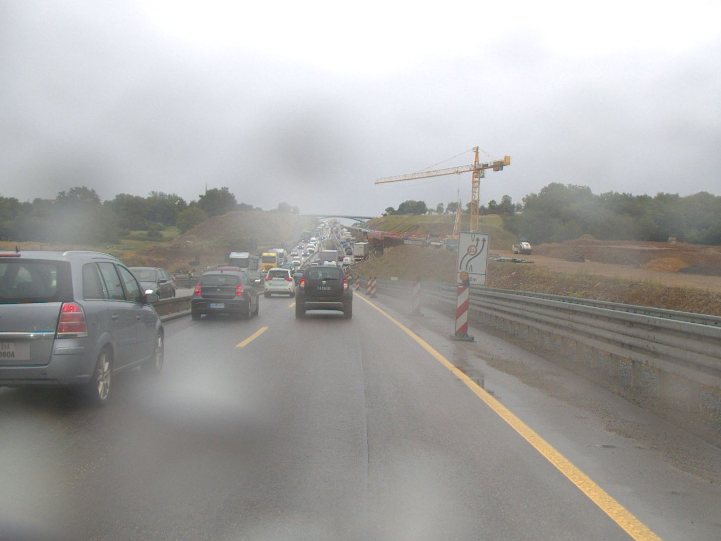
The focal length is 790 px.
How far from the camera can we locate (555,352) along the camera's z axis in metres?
15.7

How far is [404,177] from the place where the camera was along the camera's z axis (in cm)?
3154

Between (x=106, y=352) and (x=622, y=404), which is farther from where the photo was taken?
(x=622, y=404)

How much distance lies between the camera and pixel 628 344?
11.6m

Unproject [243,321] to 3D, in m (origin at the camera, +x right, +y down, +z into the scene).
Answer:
(-3.37, 1.39, 22.69)

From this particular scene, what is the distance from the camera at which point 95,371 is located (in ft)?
26.4

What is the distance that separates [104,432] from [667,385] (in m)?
7.11

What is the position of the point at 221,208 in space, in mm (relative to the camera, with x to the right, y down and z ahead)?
(-3979, -1676, 22452)

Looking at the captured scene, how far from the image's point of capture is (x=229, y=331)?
62.1 ft

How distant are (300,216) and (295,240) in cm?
72

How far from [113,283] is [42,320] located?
703 millimetres

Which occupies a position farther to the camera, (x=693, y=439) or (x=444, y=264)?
(x=444, y=264)

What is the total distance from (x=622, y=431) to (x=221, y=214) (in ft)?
53.6

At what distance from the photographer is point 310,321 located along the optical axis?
23.8 meters

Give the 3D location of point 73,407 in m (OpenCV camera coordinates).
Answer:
(-2.64, 1.20, 7.23)

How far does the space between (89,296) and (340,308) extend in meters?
17.0

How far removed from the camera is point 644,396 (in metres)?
10.3

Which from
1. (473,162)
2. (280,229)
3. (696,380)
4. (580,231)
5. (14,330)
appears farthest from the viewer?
(580,231)

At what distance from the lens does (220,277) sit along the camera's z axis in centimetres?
2247

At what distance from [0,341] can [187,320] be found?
15039 mm

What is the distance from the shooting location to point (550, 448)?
685 centimetres

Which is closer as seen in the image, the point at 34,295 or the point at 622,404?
the point at 34,295

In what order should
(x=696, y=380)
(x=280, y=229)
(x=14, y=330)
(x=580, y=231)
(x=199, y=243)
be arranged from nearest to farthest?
1. (x=14, y=330)
2. (x=696, y=380)
3. (x=199, y=243)
4. (x=280, y=229)
5. (x=580, y=231)
